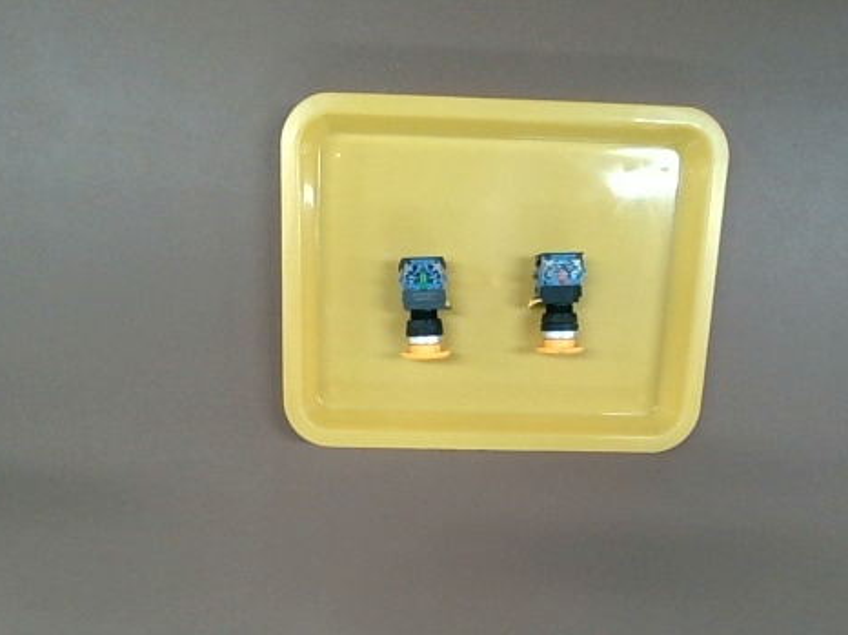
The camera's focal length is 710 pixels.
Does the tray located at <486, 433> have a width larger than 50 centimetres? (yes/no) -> no
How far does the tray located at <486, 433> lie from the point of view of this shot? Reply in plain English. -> Its depth is about 56.9 centimetres.
